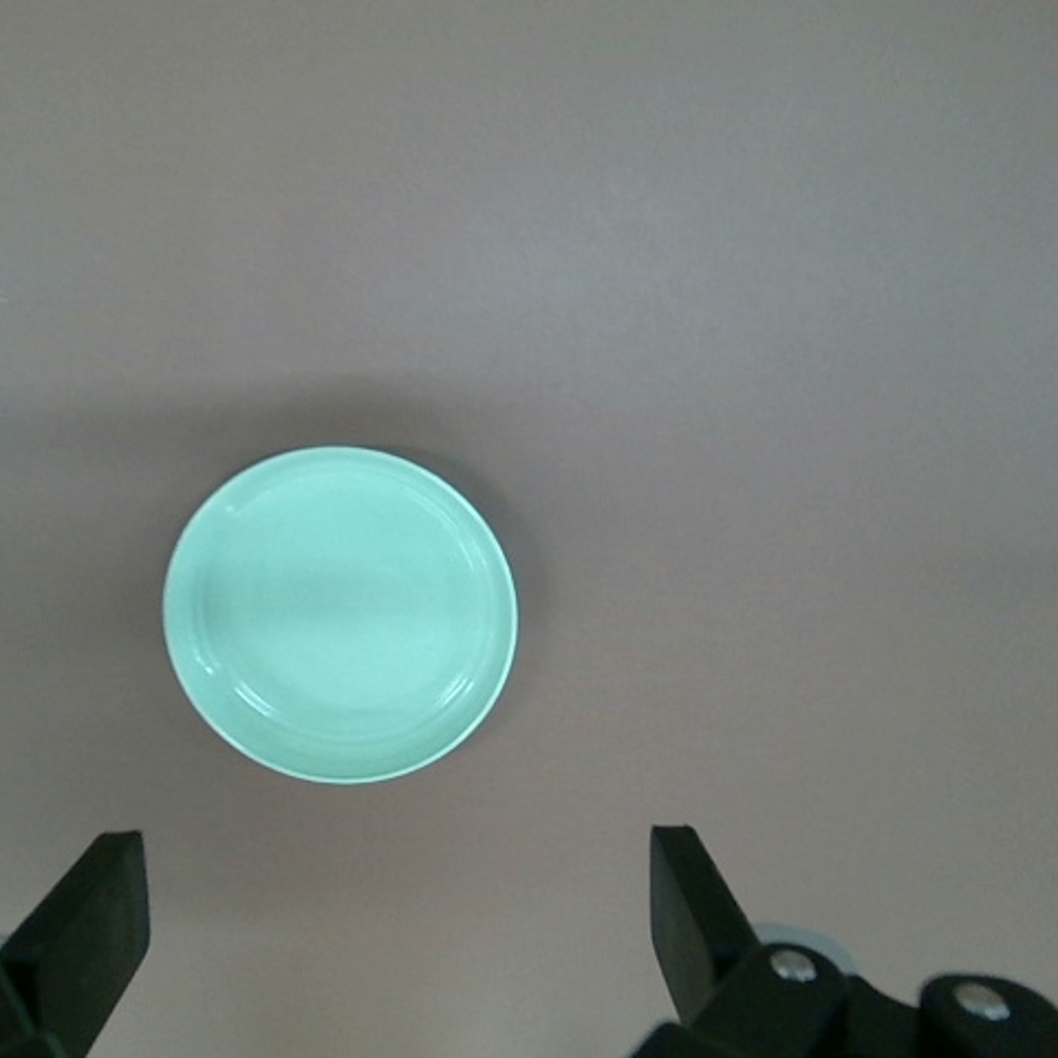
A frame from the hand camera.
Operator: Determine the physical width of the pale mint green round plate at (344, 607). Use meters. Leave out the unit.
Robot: 0.196
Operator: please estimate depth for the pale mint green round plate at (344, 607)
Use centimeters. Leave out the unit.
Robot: 49.9
